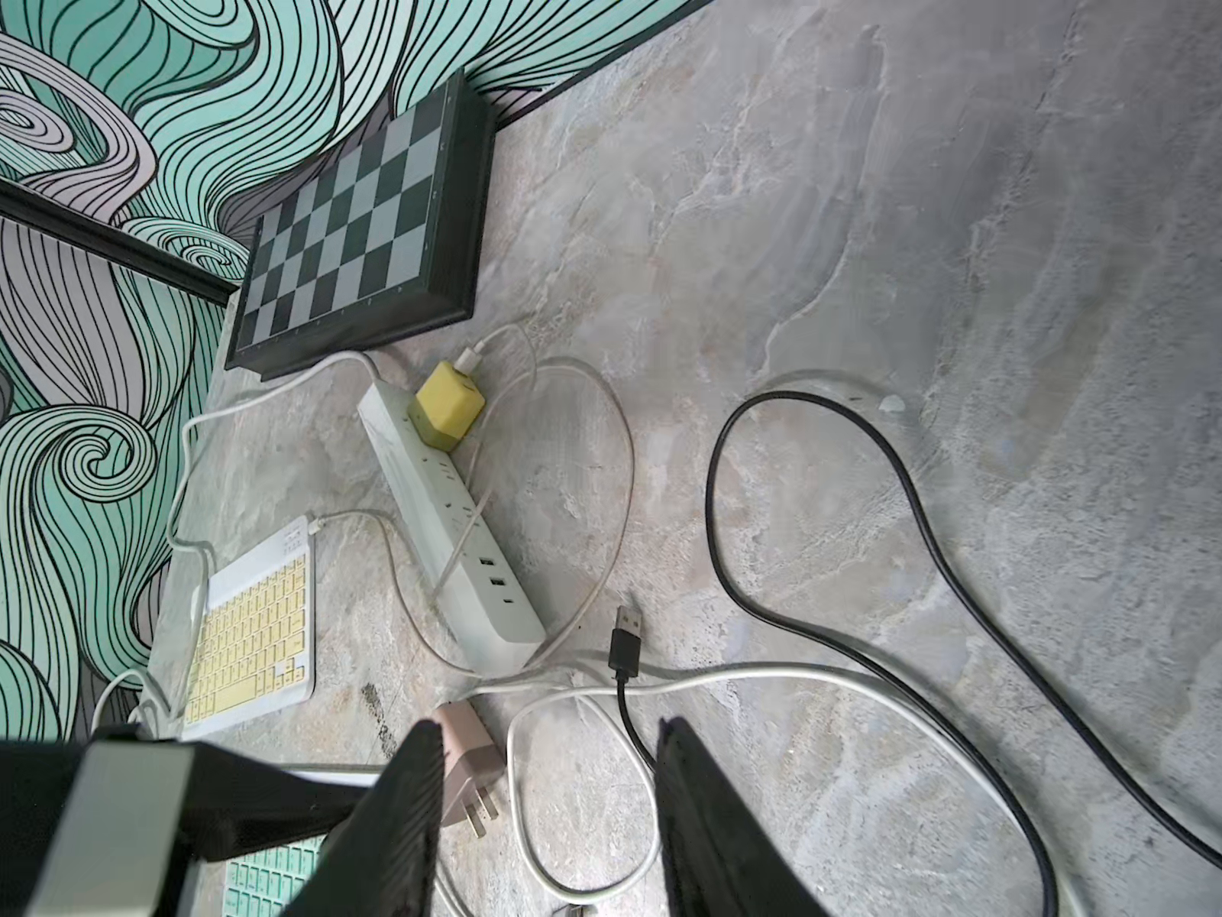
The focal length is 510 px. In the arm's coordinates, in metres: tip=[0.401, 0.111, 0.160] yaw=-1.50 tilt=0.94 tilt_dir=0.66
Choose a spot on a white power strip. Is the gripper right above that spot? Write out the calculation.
White power strip: pixel (487, 609)
Going straight down, the gripper lands at: (771, 672)
Offset right in the picture ≈ -0.125 m
Offset up in the picture ≈ 0.022 m
Picture right, in the arm's axes = (cos(yaw), sin(yaw)) = (cos(-1.50), sin(-1.50)) = (0.071, -0.997)
Picture up, in the arm's axes = (-sin(yaw), cos(yaw)) = (0.997, 0.071)
Move = offset right × picture right + offset up × picture up = -0.125 × (0.071, -0.997) + 0.022 × (0.997, 0.071) = (0.013, 0.126) m
Target = tip + move = (0.401, 0.111) + (0.013, 0.126) = (0.414, 0.237) m
Distance to move = √(0.013² + 0.126²) = 0.127 m
Lined up (within 0.02 m)? 0.127 ≥ 0.02, so no
